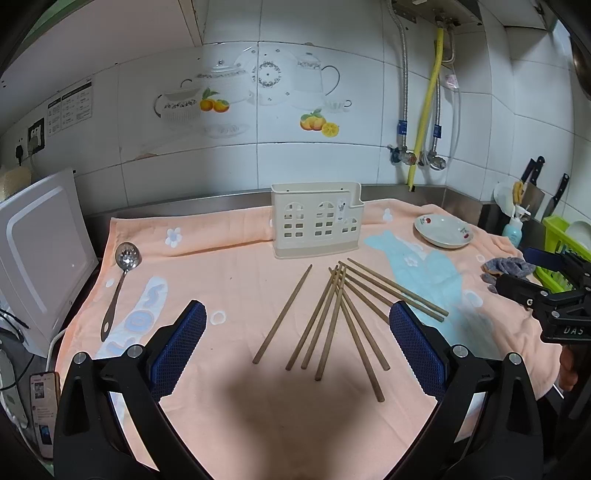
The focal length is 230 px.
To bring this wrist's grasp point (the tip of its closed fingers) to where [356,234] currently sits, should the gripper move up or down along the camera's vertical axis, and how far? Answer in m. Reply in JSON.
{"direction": "up", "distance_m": 0.045}

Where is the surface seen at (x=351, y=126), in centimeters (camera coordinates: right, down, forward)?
(13.5, -28.0, 51.1)

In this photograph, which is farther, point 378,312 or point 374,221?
point 374,221

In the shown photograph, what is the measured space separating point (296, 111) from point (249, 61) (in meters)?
0.16

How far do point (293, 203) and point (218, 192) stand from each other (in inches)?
7.65

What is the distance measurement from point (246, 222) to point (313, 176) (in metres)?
0.20

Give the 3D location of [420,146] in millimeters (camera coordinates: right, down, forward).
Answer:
(362, -271, 561)

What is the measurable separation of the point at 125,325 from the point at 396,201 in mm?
702

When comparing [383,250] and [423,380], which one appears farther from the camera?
[383,250]

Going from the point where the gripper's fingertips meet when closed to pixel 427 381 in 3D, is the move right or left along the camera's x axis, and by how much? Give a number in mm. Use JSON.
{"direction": "right", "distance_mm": 48}

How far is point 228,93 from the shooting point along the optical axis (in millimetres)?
399

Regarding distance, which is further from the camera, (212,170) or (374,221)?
(374,221)

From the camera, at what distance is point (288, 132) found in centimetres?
47.8

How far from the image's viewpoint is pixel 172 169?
0.43 metres

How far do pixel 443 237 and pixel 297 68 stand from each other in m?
0.58

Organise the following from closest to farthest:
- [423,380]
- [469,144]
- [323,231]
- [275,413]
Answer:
[423,380] < [275,413] < [323,231] < [469,144]

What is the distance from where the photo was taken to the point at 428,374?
6.2cm

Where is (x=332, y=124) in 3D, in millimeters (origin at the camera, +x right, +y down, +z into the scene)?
(84, -276, 495)

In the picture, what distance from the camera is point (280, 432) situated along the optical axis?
0.17 m

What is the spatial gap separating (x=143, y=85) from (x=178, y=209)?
1.008ft

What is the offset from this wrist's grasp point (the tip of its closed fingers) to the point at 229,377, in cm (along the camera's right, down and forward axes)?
(-8.1, 13.1, 9.6)

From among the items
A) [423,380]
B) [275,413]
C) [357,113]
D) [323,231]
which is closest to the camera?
[423,380]

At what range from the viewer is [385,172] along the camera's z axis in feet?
1.97

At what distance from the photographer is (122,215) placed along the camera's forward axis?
417mm

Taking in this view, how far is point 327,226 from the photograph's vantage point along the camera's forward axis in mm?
456

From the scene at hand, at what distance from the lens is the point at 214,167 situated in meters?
0.47

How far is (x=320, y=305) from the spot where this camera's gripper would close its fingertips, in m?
0.23
